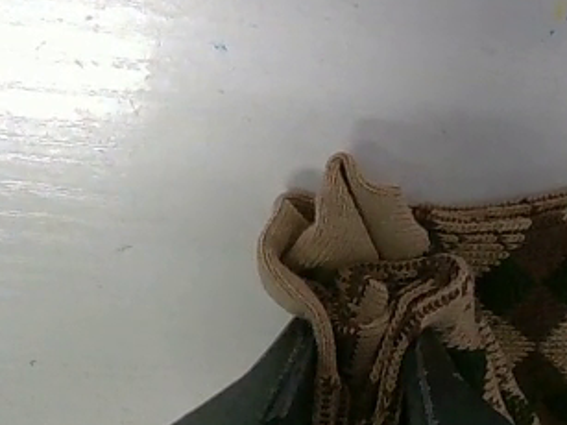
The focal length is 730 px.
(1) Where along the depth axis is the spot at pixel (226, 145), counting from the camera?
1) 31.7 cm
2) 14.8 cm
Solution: 2) 14.8 cm
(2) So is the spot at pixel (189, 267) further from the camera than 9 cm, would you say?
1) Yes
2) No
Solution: 1) Yes
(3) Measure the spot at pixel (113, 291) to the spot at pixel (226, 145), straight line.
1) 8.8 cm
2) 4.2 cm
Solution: 2) 4.2 cm
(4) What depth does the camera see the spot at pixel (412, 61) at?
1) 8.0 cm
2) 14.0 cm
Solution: 2) 14.0 cm
